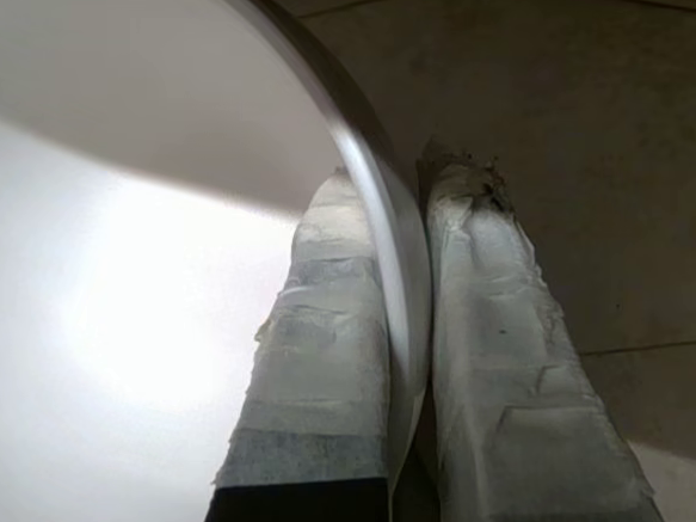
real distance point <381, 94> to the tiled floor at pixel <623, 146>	20.5 cm
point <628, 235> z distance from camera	61.6 cm
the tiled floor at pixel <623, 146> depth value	61.1 cm
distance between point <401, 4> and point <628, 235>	27.1 cm
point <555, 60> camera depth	62.1 cm
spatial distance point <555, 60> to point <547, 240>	14.7 cm
